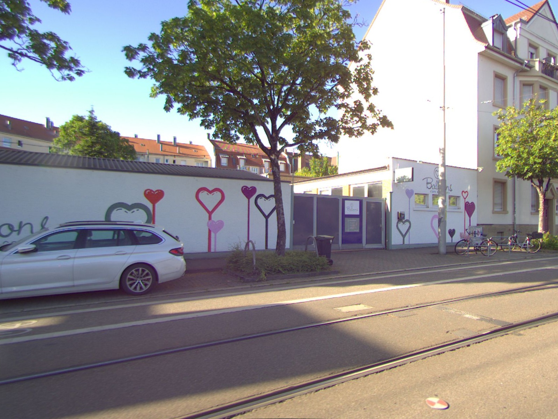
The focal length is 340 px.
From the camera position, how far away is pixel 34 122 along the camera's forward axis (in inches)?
2385

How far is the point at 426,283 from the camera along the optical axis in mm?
7955

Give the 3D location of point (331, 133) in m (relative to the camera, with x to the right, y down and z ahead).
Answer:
(1.60, -2.23, 10.44)

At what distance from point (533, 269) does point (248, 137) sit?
9.67 m

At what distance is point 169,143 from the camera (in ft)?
239

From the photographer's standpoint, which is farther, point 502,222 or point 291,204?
point 502,222

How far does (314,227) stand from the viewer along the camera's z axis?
14.4m

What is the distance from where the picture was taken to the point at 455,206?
18731mm

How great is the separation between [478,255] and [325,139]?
8.50 meters

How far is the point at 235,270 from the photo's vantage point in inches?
370

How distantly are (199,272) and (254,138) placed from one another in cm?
416

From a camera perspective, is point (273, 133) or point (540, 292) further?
point (273, 133)

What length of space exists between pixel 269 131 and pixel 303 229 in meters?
5.01

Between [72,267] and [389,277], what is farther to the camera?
[389,277]

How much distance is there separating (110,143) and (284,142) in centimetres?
4139

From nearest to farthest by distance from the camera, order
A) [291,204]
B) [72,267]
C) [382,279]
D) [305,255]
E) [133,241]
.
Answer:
[72,267] → [133,241] → [382,279] → [305,255] → [291,204]

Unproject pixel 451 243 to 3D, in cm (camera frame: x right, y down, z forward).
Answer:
(898, 173, 1767)

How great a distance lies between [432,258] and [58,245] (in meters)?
12.0

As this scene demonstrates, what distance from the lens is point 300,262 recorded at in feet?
32.6

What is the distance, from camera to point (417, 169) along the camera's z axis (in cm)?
1724

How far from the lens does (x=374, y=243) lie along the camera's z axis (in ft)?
52.6

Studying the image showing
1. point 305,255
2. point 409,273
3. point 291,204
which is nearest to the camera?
point 409,273

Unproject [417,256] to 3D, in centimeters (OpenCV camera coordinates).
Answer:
(552, 178, 1354)
